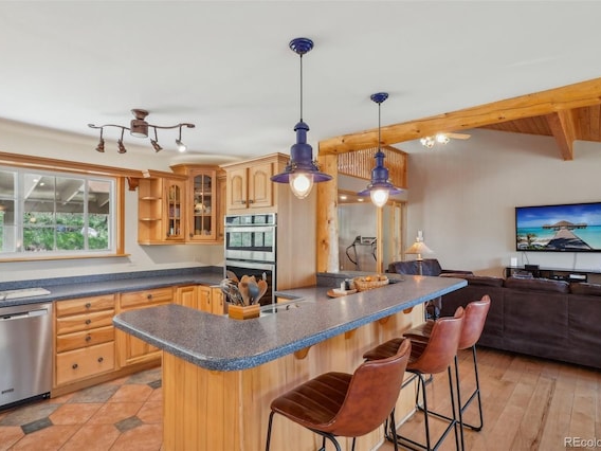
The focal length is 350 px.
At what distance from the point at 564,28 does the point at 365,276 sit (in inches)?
86.6

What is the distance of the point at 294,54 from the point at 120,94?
1435 millimetres

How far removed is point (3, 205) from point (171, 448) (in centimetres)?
320

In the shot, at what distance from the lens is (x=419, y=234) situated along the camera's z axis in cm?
731

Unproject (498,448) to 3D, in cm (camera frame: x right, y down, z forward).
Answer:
(135, 152, 240)

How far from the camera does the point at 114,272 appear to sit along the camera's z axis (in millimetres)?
4135

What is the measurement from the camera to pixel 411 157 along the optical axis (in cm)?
822

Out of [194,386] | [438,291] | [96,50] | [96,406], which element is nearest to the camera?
[194,386]

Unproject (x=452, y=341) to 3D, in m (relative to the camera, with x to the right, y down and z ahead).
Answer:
(0.86, 0.66, 2.00)

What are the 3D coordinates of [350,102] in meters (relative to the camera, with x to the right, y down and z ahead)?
(0.40, -1.00, 2.82)

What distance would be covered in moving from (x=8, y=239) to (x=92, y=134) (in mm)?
1349

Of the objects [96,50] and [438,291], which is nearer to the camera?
[96,50]

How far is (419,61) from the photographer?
2168 millimetres

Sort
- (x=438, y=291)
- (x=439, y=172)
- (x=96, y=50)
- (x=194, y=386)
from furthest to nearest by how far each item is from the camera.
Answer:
(x=439, y=172)
(x=438, y=291)
(x=96, y=50)
(x=194, y=386)

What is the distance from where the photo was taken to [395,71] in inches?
90.3

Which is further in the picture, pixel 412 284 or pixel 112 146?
pixel 112 146

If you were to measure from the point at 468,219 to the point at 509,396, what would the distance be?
4.90 m

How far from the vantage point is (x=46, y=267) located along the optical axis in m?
3.63

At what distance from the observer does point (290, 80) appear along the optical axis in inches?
95.1

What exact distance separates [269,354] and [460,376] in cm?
307

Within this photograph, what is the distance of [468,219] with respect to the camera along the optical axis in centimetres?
743

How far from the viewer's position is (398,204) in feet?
26.4

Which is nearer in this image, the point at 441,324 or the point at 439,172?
the point at 441,324
